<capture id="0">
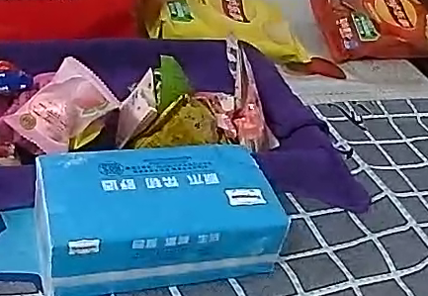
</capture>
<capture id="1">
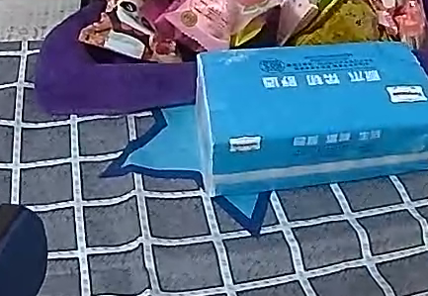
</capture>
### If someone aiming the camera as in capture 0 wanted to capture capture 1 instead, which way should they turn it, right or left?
Left

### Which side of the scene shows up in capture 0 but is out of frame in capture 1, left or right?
Right

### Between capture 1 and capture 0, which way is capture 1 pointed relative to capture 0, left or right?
Left

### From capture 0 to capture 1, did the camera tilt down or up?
Down

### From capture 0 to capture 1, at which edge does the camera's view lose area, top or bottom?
Top

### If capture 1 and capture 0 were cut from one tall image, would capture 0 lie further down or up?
Up

